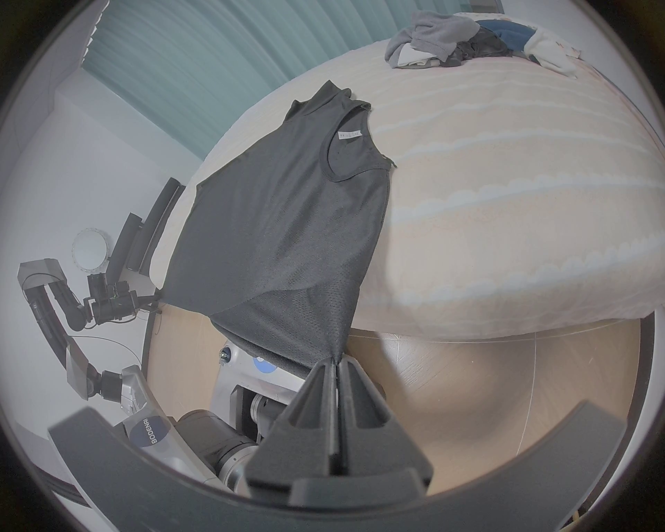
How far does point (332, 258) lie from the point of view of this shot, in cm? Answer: Point (332, 258) sits 15.1 cm from the camera.
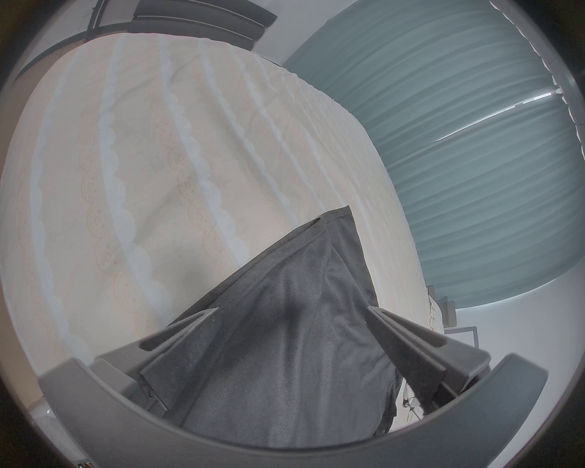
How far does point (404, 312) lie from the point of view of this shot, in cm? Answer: Point (404, 312) sits 43.7 cm from the camera.
